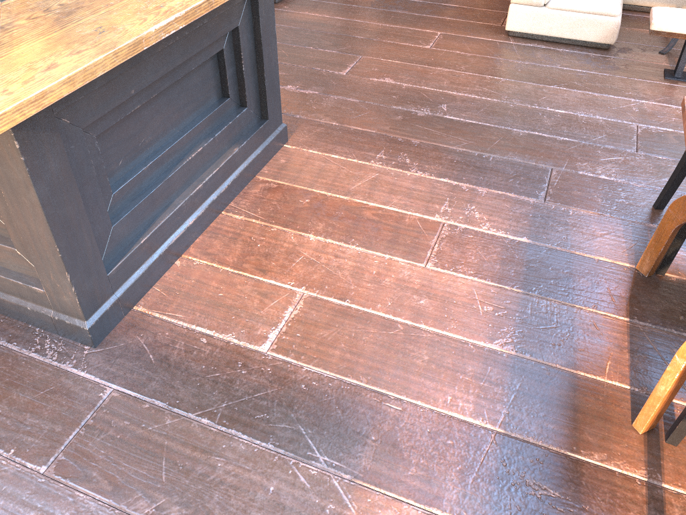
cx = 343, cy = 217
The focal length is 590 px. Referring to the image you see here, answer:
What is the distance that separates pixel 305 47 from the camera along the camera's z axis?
4.27 m

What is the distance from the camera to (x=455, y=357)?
2.08 metres

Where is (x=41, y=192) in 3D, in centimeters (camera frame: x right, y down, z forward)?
(-88, -7, 174)

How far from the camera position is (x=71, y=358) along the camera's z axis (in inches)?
81.7

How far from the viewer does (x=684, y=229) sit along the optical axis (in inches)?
88.8

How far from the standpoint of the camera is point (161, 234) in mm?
2354

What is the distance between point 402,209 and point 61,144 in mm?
1498

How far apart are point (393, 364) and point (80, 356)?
110cm

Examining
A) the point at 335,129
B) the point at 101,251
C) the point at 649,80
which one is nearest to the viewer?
the point at 101,251

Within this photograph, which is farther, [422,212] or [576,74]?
[576,74]

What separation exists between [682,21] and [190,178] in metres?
3.08

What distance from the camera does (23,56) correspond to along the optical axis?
5.45ft

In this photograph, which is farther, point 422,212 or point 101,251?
point 422,212

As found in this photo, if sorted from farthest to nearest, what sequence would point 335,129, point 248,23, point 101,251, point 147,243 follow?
1. point 335,129
2. point 248,23
3. point 147,243
4. point 101,251

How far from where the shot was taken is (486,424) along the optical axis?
1.87 metres

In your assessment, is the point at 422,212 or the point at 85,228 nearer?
the point at 85,228

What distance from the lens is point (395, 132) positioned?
10.9 feet

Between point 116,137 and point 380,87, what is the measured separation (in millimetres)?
1999

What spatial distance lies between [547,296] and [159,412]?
1.48m

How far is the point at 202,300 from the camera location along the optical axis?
90.3 inches

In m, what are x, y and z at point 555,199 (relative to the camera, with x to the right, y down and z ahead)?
(1.01, -0.09, 2.82)

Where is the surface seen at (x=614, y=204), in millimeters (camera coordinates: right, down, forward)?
(1278, -62, 2788)

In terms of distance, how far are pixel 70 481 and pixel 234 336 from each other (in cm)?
67
